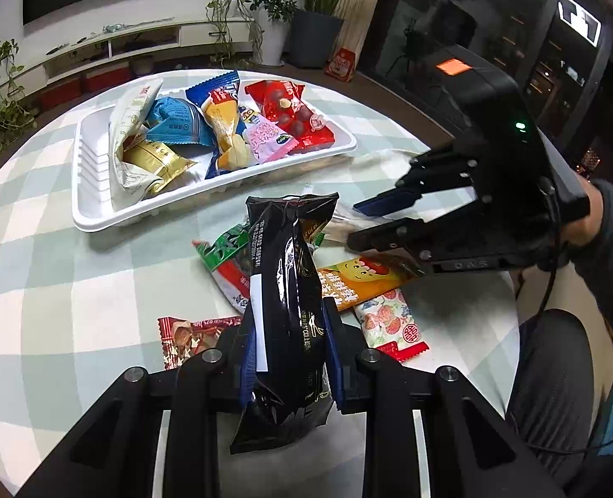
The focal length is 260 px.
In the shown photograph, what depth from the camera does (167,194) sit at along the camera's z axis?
0.544ft

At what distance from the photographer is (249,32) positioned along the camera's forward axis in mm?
1501

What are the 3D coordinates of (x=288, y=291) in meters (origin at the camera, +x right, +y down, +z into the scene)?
(-0.007, 0.018, 0.108)

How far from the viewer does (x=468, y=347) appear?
18.5 cm

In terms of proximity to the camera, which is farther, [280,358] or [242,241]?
[242,241]

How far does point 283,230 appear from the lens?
0.13 m

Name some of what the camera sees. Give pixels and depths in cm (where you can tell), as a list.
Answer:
- checked worktop (45, 286)
- white tray (87, 188): 16.2 cm
- black packet (286, 290): 10.9 cm

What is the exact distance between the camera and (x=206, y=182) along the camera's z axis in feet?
0.60

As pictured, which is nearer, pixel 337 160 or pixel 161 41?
pixel 337 160

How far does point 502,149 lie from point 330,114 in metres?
0.32

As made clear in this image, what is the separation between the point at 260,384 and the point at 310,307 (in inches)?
1.50

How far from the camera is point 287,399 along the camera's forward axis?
88 mm

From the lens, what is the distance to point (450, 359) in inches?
6.89

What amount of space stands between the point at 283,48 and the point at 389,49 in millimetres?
1117

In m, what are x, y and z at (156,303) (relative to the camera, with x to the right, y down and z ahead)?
(-0.098, 0.037, 0.148)

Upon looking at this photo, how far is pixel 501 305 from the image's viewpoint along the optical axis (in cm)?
22.3

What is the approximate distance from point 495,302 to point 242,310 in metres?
0.25

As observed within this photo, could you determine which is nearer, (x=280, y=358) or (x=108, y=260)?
(x=280, y=358)
